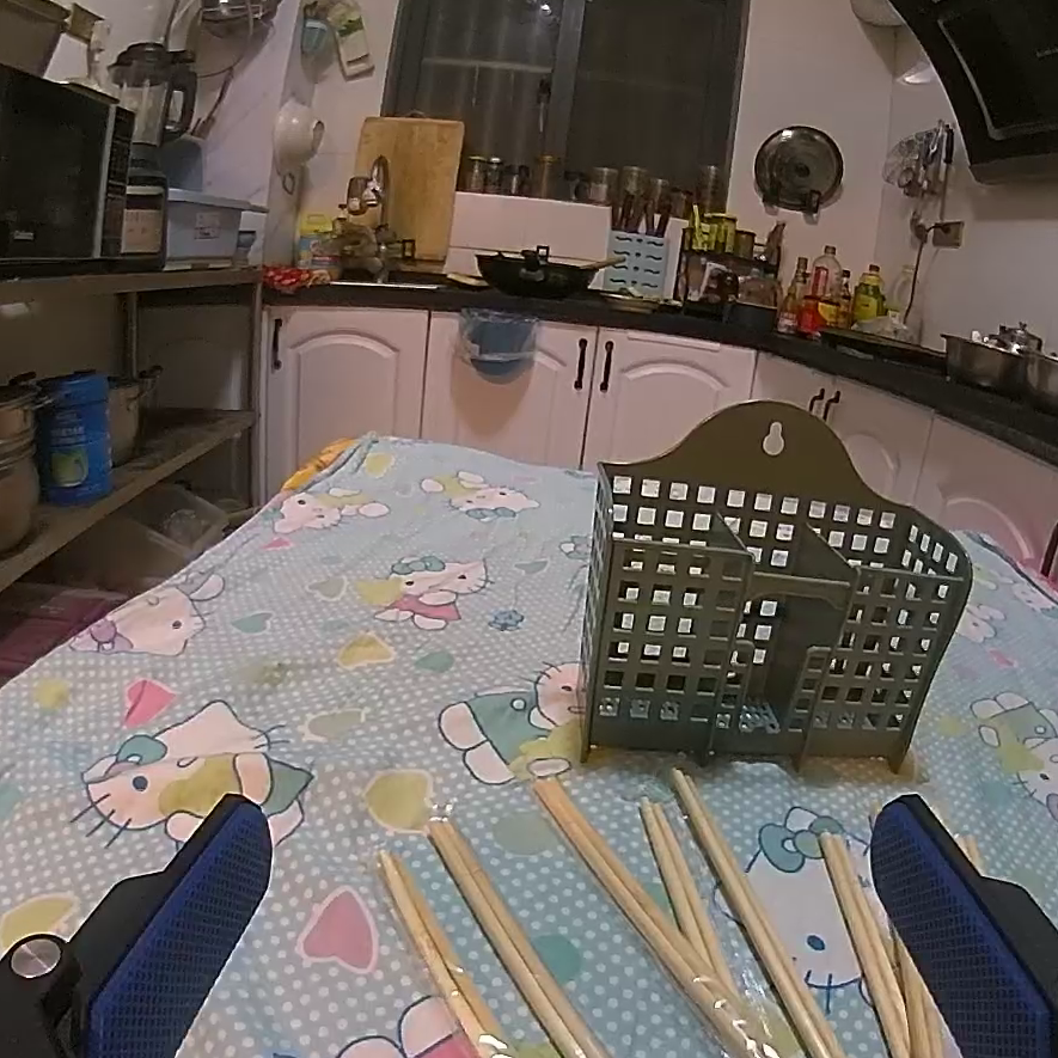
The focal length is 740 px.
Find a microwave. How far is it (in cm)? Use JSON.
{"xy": [38, 181], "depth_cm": 66.1}
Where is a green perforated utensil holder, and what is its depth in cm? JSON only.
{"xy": [716, 552], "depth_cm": 30.1}
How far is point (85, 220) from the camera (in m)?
0.81
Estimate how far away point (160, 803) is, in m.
0.26
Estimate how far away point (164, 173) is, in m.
1.09
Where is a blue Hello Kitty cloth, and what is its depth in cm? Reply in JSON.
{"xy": [371, 666], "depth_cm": 38.2}
